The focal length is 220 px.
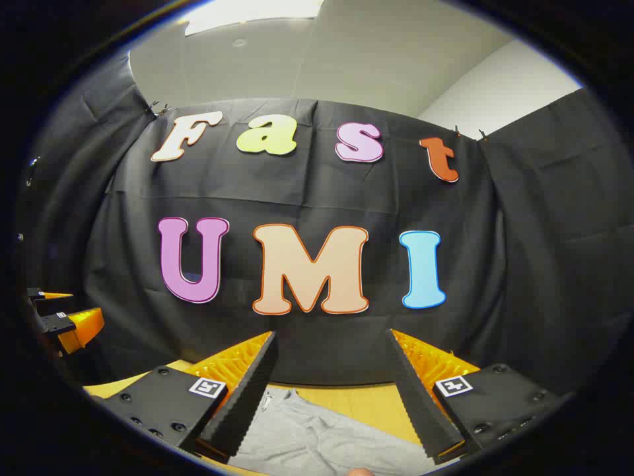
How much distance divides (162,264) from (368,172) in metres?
0.691

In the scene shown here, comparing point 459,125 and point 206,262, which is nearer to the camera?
point 206,262

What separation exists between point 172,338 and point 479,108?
1.612m

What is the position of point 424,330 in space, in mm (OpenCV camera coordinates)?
(327, 324, 534)

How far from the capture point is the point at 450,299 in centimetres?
54.7

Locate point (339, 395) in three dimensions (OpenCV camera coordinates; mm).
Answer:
(53, 526, 464)

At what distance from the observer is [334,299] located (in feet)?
1.747

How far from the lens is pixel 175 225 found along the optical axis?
51.9 cm

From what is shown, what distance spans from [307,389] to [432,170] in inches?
35.56

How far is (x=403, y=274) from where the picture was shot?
55.8 centimetres

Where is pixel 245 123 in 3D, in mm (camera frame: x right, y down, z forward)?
(-253, -443, 600)

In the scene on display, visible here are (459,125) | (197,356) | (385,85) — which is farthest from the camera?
(385,85)

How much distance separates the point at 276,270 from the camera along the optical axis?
20.97 inches

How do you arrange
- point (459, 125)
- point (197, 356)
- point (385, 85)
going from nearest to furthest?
point (197, 356), point (459, 125), point (385, 85)

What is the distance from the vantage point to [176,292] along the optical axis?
1.645 ft

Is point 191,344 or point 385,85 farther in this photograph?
point 385,85

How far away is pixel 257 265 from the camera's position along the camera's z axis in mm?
545

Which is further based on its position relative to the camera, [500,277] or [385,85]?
[385,85]

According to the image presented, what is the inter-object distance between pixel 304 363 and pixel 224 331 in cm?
25.5

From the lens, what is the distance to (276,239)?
54.3 cm

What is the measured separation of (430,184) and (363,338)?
1.915ft

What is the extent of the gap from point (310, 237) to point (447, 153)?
0.632 m

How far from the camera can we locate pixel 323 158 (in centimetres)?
60.0
